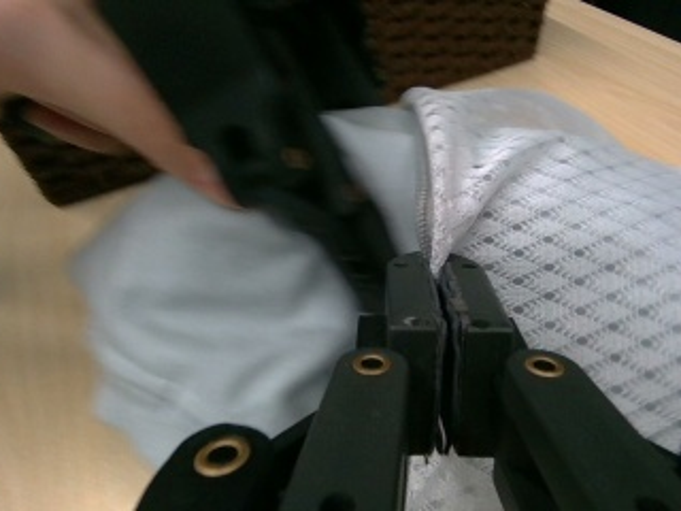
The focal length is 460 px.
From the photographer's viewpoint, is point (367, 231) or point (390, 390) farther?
point (367, 231)

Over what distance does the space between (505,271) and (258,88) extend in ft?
0.275

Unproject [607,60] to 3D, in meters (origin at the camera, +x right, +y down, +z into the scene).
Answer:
(0.220, -0.161, 0.360)

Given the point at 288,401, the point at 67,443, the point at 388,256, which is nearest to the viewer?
the point at 388,256

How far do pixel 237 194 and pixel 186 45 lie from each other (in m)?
0.031

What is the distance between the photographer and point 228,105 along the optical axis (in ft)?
0.313

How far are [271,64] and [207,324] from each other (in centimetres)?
7.6

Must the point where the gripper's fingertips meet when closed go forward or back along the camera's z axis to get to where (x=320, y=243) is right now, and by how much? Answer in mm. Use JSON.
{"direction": "forward", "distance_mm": 20}

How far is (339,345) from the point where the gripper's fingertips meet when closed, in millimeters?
40

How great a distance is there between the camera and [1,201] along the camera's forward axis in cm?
30.9

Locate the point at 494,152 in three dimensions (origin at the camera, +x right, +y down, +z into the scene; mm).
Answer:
(46, -30, 133)

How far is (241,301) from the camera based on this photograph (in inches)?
5.44

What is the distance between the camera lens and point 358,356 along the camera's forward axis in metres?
0.072

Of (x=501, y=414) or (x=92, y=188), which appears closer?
(x=501, y=414)

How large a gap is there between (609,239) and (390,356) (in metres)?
0.101

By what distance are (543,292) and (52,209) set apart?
292 mm

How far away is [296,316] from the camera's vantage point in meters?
0.140

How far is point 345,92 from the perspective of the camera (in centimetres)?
15.0

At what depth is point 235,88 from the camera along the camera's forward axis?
0.095 m

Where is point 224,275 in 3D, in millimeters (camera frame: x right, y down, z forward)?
(-33, 6, 135)

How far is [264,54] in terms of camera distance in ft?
0.323

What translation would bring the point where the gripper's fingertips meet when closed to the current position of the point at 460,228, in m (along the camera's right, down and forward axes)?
(0.012, -0.016, 0.007)

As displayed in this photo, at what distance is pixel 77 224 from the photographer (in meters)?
0.287

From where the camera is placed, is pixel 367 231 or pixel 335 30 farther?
pixel 335 30

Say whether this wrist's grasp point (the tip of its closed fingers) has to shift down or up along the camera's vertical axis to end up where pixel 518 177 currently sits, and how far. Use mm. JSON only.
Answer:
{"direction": "up", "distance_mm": 32}

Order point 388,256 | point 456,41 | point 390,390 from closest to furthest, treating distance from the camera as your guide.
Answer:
1. point 390,390
2. point 388,256
3. point 456,41
